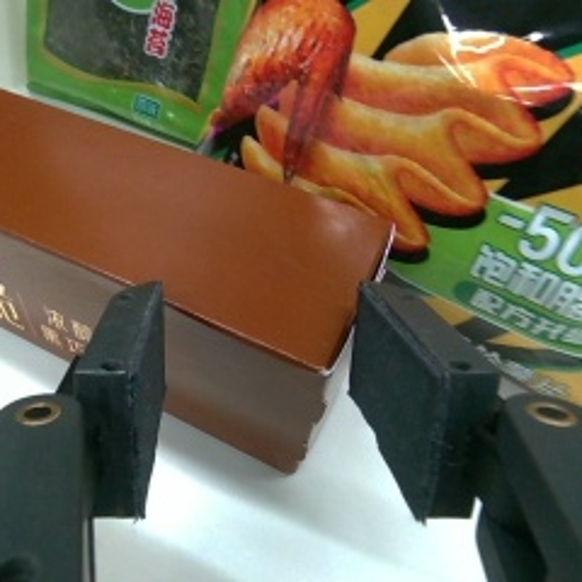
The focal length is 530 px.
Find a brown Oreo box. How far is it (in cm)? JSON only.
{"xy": [66, 207], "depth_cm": 13.0}
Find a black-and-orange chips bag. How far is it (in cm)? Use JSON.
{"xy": [527, 156], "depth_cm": 11.4}
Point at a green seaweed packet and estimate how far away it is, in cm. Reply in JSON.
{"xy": [115, 47], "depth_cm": 21.8}
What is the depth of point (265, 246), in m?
0.105
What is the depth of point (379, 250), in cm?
10.6
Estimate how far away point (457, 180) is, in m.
0.123
